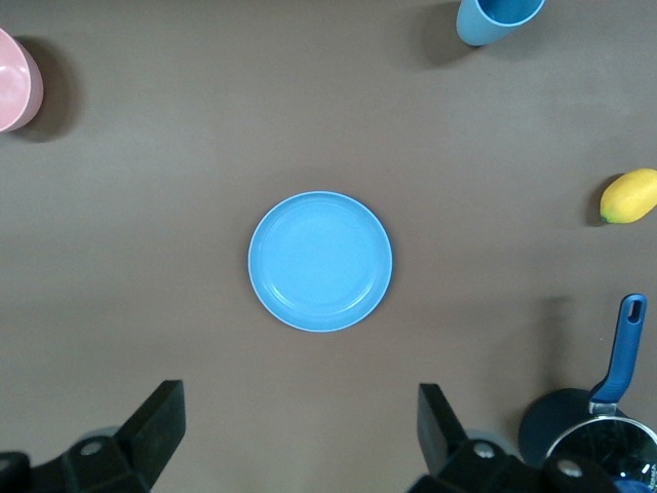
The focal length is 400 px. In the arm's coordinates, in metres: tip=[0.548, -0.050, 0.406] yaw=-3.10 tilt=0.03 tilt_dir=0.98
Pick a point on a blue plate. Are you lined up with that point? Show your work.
Blue plate: pixel (320, 252)
Spot straight below the gripper: (326, 250)
Offset right in the picture ≈ -0.007 m
Offset up in the picture ≈ -0.002 m
Picture right, in the arm's axes = (cos(yaw), sin(yaw)) = (cos(-3.10), sin(-3.10)) = (-0.999, -0.042)
Picture up, in the arm's axes = (-sin(yaw), cos(yaw)) = (0.042, -0.999)
Move = offset right · picture right + offset up · picture up = -0.007 · (-0.999, -0.042) + (-0.002) · (0.042, -0.999) = (0.007, 0.002) m
Goal = tip + move = (0.548, -0.050) + (0.007, 0.002) = (0.555, -0.048) m
Distance to move = √(0.007² + 0.002²) = 0.007 m
Lined up (within 0.02 m)? 0.007 < 0.02, so yes
